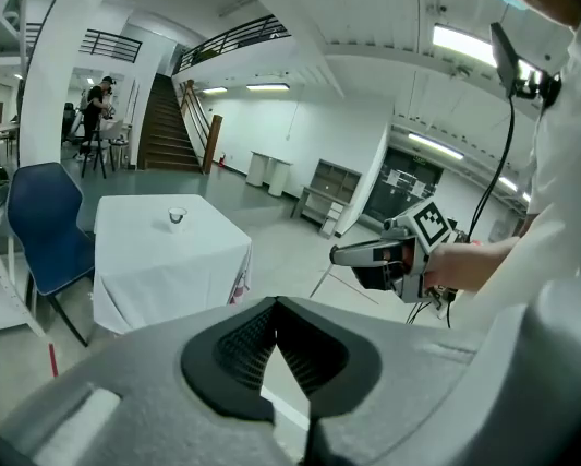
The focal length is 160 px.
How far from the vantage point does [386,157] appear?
4611mm

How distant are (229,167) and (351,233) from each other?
3.774 m

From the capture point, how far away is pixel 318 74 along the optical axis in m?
2.322

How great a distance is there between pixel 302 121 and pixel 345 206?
210.6cm

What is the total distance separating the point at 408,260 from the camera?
8.83 inches

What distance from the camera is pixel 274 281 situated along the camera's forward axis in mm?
1608

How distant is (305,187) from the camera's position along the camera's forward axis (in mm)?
3092

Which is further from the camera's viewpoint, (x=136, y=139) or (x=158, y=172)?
(x=158, y=172)

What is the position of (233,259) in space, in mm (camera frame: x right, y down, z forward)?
(-262, 125, 738)

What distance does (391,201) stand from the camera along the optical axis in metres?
4.841

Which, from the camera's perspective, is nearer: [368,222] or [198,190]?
[198,190]

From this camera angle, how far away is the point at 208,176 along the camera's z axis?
10.115 feet

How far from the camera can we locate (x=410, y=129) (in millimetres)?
2765

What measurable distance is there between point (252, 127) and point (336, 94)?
224.5 cm

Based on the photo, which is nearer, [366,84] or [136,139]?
[136,139]

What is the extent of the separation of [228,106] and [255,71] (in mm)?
1760

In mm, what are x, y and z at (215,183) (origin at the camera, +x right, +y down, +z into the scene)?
(-1405, -907, 2802)

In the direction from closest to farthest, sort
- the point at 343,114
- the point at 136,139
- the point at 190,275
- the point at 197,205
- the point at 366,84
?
the point at 190,275, the point at 197,205, the point at 136,139, the point at 366,84, the point at 343,114

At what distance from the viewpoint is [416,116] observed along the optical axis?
241.9 cm

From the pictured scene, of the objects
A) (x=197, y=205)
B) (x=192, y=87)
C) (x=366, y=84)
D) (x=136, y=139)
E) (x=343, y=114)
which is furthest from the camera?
(x=192, y=87)

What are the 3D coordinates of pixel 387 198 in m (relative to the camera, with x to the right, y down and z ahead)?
(3.165, -1.082, 4.888)

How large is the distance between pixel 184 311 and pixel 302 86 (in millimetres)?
4399

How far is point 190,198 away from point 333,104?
3.395 m
